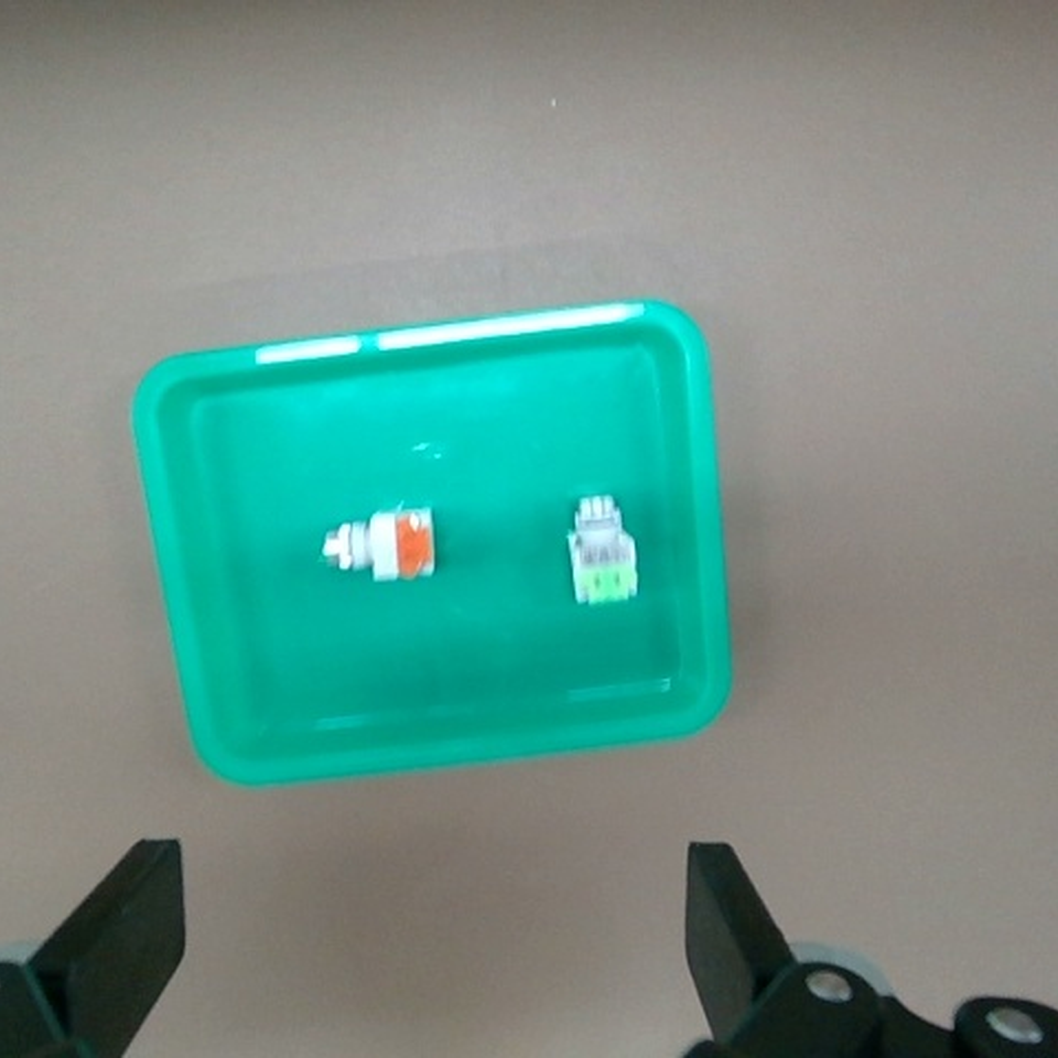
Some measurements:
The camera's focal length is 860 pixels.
(1) Quick check: width of the light-green block at (600, 554)? Reply in plain English.
Solution: Roughly 3.9 cm.
(2) What is the real-world size of the light-green block at (600, 554) at its longest? Reply in plain English.
Solution: It measures roughly 6.3 cm.
(3) If I'm looking through this camera, how far away is the green tray at (444, 730)? Reply in plain English.
Solution: It's 53.8 cm away.
(4) How far is it from the green tray at (444, 730) over to the orange block at (386, 545)? Reply in plain English.
Solution: Roughly 12.5 cm.
